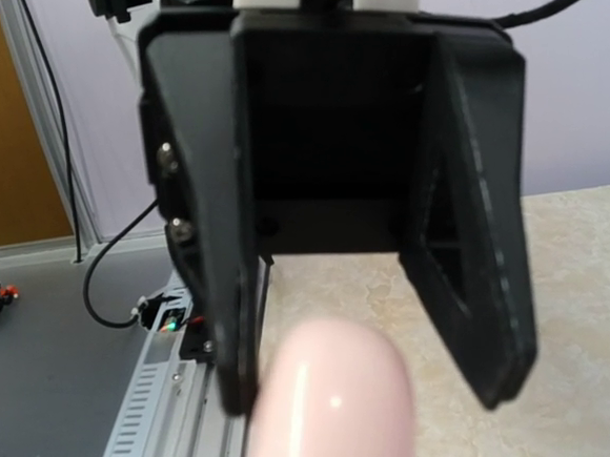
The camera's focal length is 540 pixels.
The offset in depth of the spot at (290, 90) relative to the spot at (245, 110) is 2.2 cm.
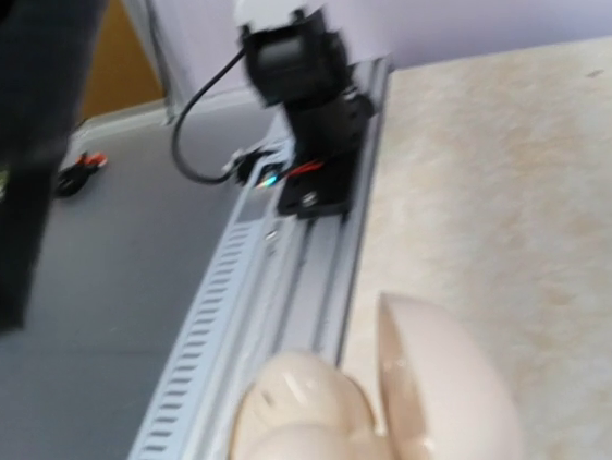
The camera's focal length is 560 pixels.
The offset in depth of the spot at (457, 57) relative to the spot at (326, 349) is 32.0 cm.
